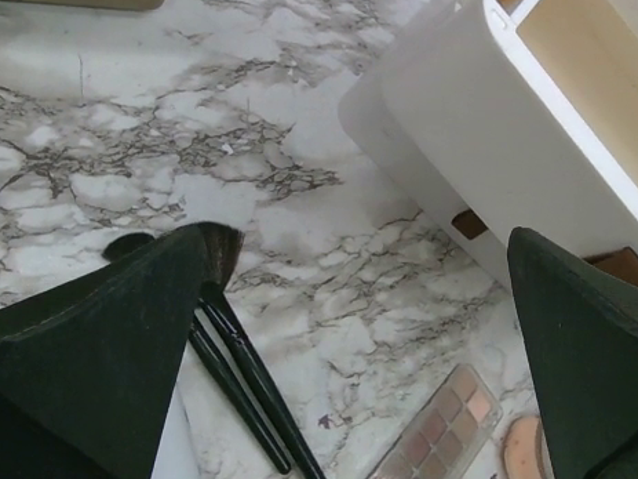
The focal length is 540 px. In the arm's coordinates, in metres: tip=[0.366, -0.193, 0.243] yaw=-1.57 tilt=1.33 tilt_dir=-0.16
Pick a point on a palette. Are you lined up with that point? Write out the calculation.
Palette: at (425, 464)
Where the gripper would land if it went straight down: (168, 328)
Offset right in the image ~ 0.188 m
Offset up in the image ~ -0.082 m
Image right, in the arm's axes = (cos(yaw), sin(yaw)) = (cos(-1.57), sin(-1.57)) = (0.001, -1.000)
Image up, in the arm's axes = (-sin(yaw), cos(yaw)) = (1.000, 0.001)
Move = offset right * image right + offset up * image up = 0.188 * (0.001, -1.000) + (-0.082) * (1.000, 0.001) = (-0.082, -0.188) m
Target = tip + move = (0.366, -0.193) + (-0.082, -0.188) = (0.284, -0.381) m
Distance to move = sqrt((-0.082)**2 + (-0.188)**2) = 0.205 m
Lined up (within 0.02 m)? 0.205 >= 0.02, so no
